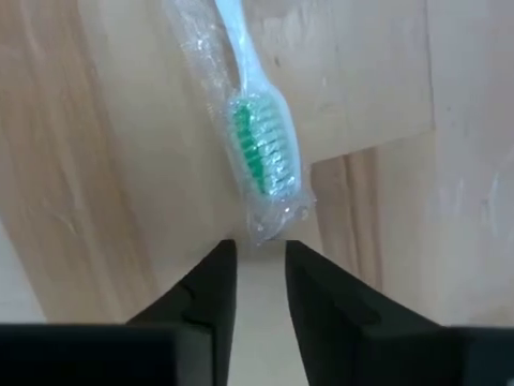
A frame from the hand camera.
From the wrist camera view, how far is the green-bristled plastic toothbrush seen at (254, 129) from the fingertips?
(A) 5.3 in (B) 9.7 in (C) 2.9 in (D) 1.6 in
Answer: (D)
